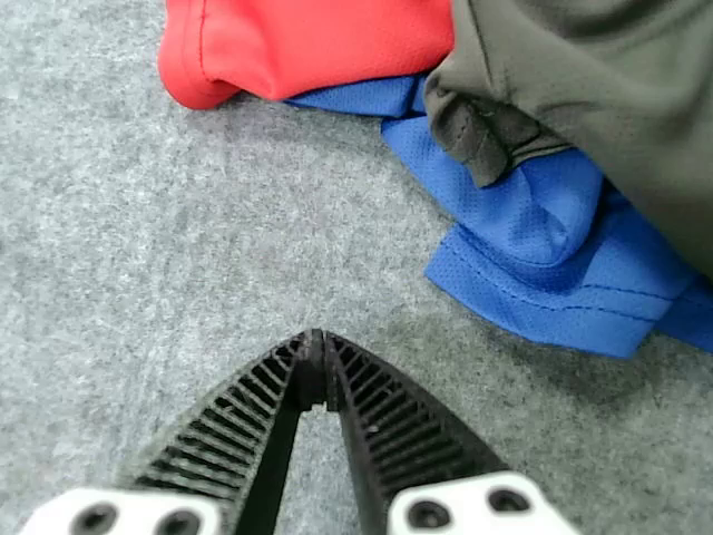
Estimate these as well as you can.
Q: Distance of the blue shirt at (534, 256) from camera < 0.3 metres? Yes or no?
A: Yes.
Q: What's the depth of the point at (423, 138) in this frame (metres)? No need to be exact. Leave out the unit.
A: 0.14
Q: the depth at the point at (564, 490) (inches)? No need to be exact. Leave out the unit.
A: 5
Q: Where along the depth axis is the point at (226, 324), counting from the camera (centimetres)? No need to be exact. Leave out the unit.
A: 15
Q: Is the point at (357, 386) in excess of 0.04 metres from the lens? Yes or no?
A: Yes.
